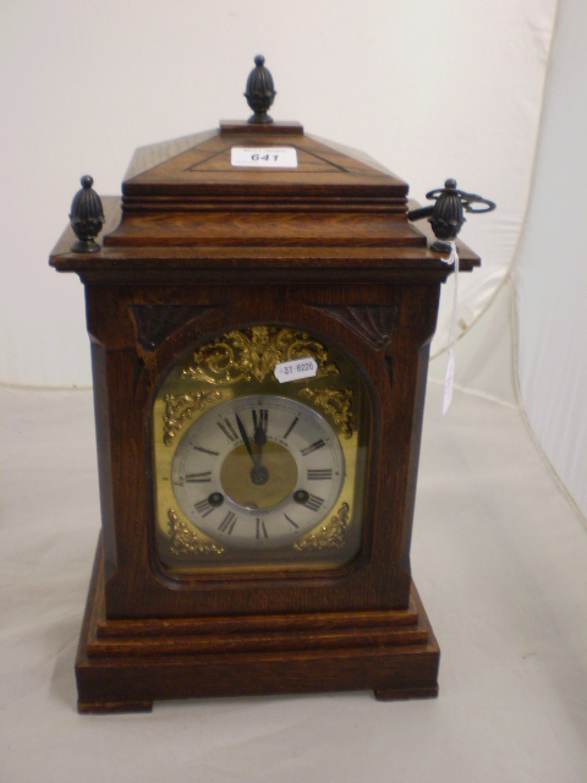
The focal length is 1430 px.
Operator: will need to grip the clock dial at (x=258, y=471), how wide is it
Robot: Approx. 11.6 centimeters
Operator: Need to know how long the clock base plinth at (x=250, y=653) is before moving on.
Robot: Approx. 25.1 centimeters
Operator: How wide do my fingers need to spread to hold the gold dial center at (x=257, y=491)?
Robot: Approx. 5.1 centimeters
Operator: Please estimate how far the oak clock case at (x=241, y=443) lies from the clock dial at (x=258, y=471).
Robot: Approx. 2.5 centimeters
Operator: real length of the oak clock case at (x=241, y=443)?
Robot: Approx. 41.3 centimeters
